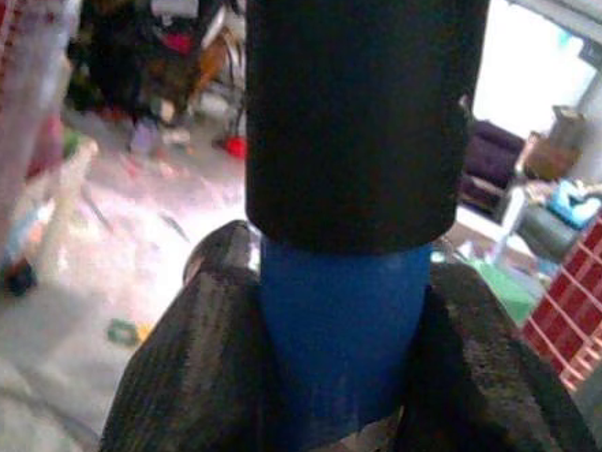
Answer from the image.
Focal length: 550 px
(1) From the camera, how far is the blue broom handle @ column 341, row 302? (in cm)
Solution: about 6.4 centimeters
(2) Estimate how far from the lens pixel column 44, row 73 is. (in cm)
Solution: about 69.6 centimeters
(3) Of the two, pixel column 302, row 226 and pixel column 68, row 204, which is closest to the camera?
Solution: pixel column 302, row 226
(4) Verify: pixel column 559, row 321 has smaller depth from the camera than pixel column 134, row 366.
Solution: no
(5) How far is pixel column 406, row 236 from where the picture was taken? (in cm)
Solution: about 6.1 centimeters
